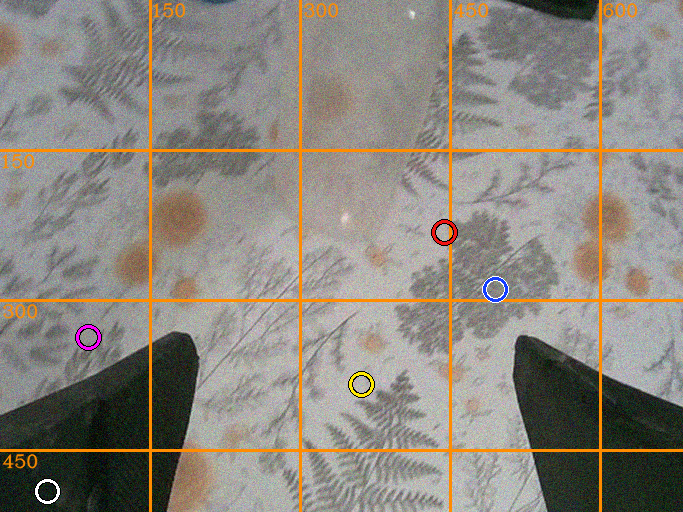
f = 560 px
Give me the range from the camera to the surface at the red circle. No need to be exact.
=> About 41 centimeters
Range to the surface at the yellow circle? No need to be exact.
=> About 37 centimeters
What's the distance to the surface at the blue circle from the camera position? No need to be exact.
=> About 40 centimeters
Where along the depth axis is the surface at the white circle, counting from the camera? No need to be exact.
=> About 8 centimeters
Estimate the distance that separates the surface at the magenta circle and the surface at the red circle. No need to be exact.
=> About 26 centimeters
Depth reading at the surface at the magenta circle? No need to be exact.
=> About 36 centimeters
